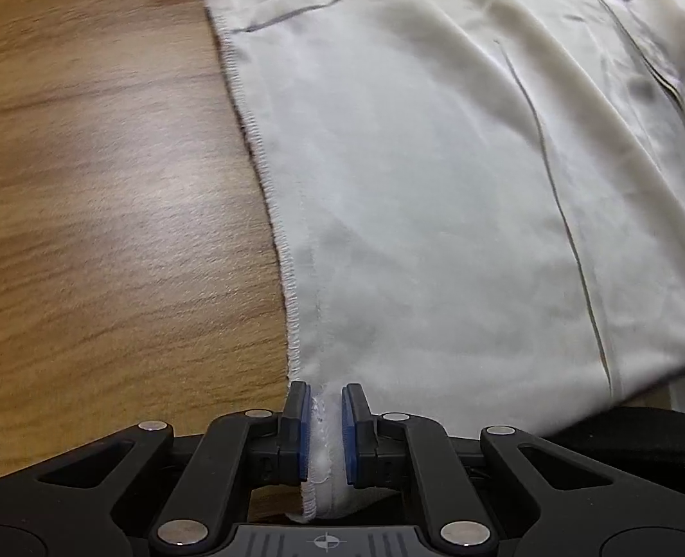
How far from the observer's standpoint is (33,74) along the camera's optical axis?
0.170m

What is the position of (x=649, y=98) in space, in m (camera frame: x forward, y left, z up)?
(0.247, -0.198, 0.115)

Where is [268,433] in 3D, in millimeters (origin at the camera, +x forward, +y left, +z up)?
(104, 17, -35)

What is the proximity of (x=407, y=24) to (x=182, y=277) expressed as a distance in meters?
0.160

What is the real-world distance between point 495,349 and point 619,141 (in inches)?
5.52

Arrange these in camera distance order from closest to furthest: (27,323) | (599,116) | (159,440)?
(159,440), (27,323), (599,116)

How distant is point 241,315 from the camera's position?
0.550 ft

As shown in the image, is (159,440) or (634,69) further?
(634,69)

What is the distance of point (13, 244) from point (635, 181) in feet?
0.969

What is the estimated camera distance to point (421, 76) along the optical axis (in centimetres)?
20.7

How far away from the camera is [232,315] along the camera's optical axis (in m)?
0.167

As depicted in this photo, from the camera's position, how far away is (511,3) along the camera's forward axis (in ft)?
0.736

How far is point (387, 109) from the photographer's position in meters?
0.199

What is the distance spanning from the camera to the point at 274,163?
0.182 metres

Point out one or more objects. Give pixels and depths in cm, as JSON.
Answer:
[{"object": "wooden table", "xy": [9, 189], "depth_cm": 15.8}]

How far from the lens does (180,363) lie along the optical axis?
16.0 centimetres

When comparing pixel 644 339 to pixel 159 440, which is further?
pixel 644 339

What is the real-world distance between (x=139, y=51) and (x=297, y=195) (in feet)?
0.330
